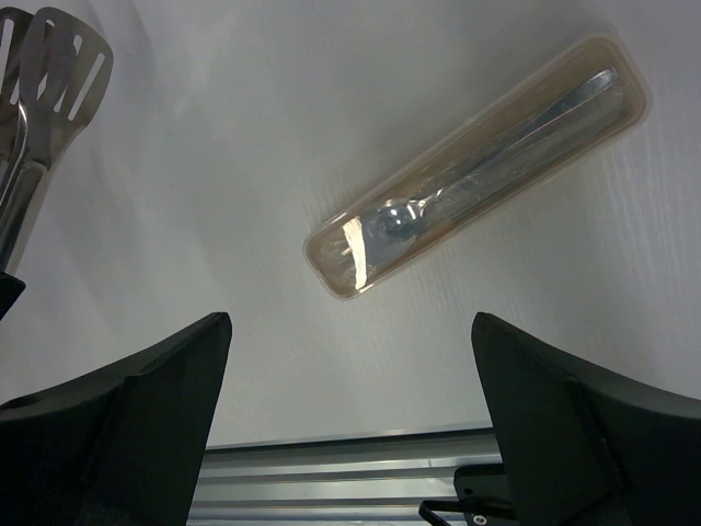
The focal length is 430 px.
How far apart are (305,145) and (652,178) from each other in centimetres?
20.1

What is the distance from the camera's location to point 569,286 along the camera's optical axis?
0.258 metres

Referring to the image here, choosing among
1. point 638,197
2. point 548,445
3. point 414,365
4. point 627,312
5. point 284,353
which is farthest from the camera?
point 284,353

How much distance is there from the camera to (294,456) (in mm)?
374

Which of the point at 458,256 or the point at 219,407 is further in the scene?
the point at 219,407

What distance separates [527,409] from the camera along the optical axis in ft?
0.342

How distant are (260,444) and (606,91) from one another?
367mm

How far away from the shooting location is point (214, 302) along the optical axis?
1.134 ft

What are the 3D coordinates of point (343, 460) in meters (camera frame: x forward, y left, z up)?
(0.358, 0.010, -0.162)

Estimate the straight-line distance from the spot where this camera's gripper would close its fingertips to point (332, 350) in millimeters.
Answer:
183

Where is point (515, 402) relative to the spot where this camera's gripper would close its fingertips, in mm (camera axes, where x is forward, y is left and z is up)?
(-37, -44, -16)

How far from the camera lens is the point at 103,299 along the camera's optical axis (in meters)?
0.383

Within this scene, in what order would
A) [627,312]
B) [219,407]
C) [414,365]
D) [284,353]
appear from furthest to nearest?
[219,407] > [284,353] > [414,365] > [627,312]

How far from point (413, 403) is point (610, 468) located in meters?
0.259

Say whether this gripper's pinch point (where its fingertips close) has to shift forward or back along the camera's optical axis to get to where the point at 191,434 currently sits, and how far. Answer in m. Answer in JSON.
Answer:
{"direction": "back", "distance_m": 0.033}

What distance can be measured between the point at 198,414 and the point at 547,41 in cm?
23.8

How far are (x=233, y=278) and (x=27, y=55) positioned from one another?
7.09 inches

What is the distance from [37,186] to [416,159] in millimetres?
217

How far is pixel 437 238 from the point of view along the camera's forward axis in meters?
0.256

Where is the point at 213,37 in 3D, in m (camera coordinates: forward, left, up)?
(0.274, 0.092, 0.148)

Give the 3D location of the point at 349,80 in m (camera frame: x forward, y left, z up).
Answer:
(0.258, 0.003, 0.113)

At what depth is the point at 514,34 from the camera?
0.225m

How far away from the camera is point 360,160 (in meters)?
0.272

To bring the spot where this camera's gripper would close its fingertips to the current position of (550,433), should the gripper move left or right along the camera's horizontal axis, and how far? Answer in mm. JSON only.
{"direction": "right", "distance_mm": 44}

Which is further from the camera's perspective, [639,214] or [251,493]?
[251,493]

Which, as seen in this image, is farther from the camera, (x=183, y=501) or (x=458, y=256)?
(x=458, y=256)

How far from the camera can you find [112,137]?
12.73 inches
